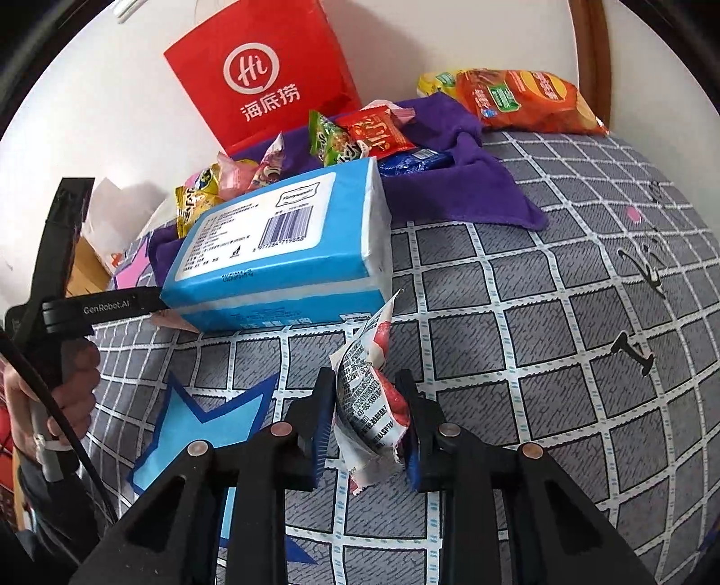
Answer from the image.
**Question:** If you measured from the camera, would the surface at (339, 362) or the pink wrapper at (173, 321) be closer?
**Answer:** the surface at (339, 362)

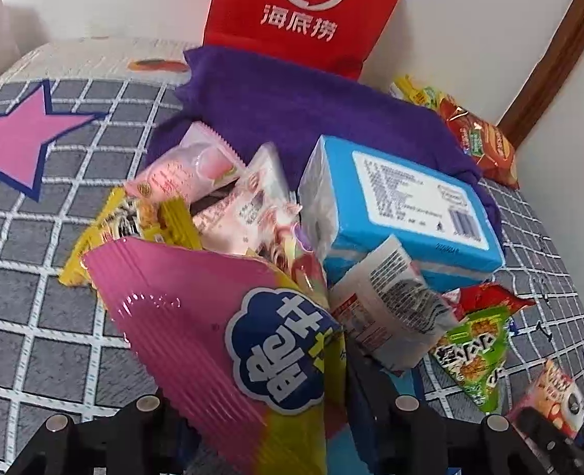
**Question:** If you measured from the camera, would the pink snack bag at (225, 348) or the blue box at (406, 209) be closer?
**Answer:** the pink snack bag

